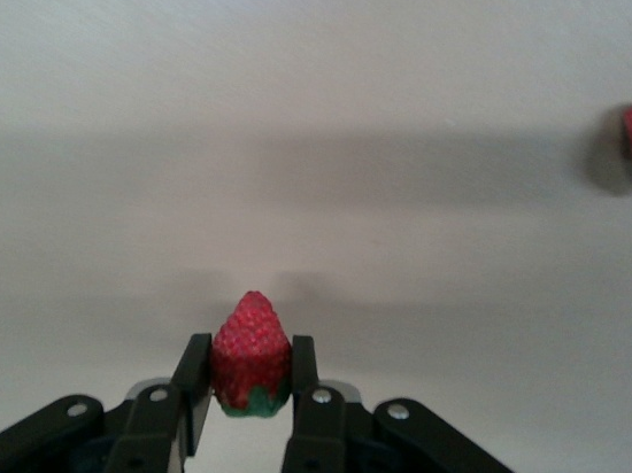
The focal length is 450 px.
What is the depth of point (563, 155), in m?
0.169
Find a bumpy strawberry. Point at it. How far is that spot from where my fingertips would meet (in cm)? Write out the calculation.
Where the fingertips would meet: at (254, 362), depth ~ 16.4 cm
Bumpy strawberry: at (251, 348), depth ~ 13.6 cm
Forward = object depth - fingertip depth = 13.6 - 16.4 = -2.8 cm
Right of the fingertips ~ 0.1 cm
Down from the fingertips ~ -1.4 cm
Straight-line distance = sqrt(forward**2 + right**2 + down**2) = sqrt((-2.8)**2 + 0.1**2 + (-1.4)**2) = 3.1 cm
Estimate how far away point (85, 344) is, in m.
0.205
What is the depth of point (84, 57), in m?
0.171
